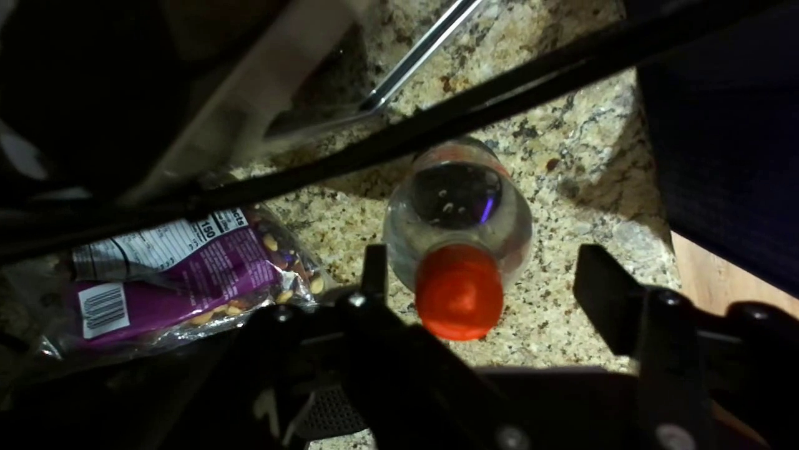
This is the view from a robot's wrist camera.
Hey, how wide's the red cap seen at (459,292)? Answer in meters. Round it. About 0.03 m.
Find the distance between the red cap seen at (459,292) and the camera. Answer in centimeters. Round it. About 14 cm.
